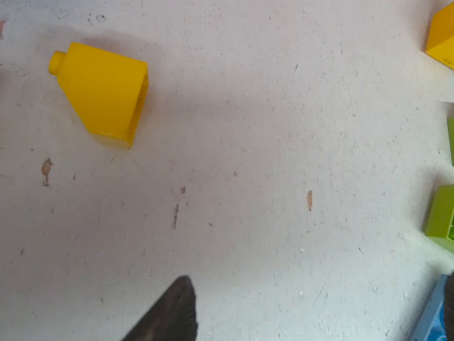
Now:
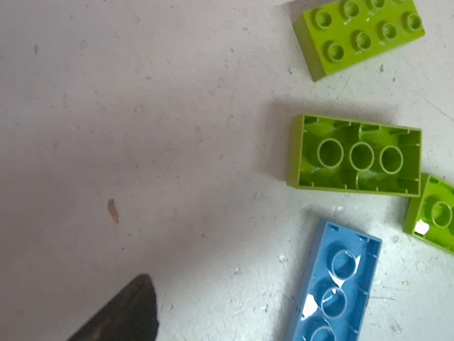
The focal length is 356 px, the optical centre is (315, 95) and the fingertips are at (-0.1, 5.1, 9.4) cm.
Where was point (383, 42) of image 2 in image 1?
out of view
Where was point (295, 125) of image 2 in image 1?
[442, 192]
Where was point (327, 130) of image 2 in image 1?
out of view
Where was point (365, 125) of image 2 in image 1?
out of view
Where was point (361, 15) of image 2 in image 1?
out of view
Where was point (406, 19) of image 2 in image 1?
out of view
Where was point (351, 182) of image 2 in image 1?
out of view
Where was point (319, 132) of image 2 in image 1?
out of view
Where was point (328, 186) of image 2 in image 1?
out of view
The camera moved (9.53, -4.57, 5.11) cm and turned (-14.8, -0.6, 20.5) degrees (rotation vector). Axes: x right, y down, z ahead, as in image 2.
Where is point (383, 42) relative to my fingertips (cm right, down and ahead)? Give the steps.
In image 1: out of view, so can't triangulate
Depth by eye ≈ 18.4 cm
Right of the camera = (x - centre x) · depth / focal length = (383 - 315) · 18.4 / 356 = 3.5 cm
Down from the camera = (y - centre y) · depth / focal length = (42 - 95) · 18.4 / 356 = -2.7 cm
From the fingertips = (right, down, depth) - fingertips = (3.5, -2.7, 18.4) - (-0.1, 5.1, 9.4) = (3.6, -7.8, 9.0) cm
Between the fingers? no
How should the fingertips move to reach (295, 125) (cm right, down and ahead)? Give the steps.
In image 1: (442, 192)
Lens distortion: small
Without the rotation = (442, 192) rotated by (14.8, 0.6, -20.5) degrees = (453, 50)
Parallax in x = 453 - 295 = 158 px
Pixels from centre = 453 - 315 = 138 px
Depth = (focal length · move right - pixels from centre · move ahead) / parallax = (356 · 9.53 - 138 · 5.11) / 158 = (3392.68 - 705.18) / 158 = 2687.5 / 158 = 17.0 cm
Right of the camera = (x - centre x) · depth / focal length = (295 - 315) · 17.0 / 356 = -1.0 cm
Down from the camera = (y - centre y) · depth / focal length = (125 - 95) · 17.0 / 356 = 1.4 cm
From the fingertips = (right, down, depth) - fingertips = (-1.0, 1.4, 17.0) - (-0.1, 5.1, 9.4) = (-0.9, -3.7, 7.6) cm
Between the fingers? no
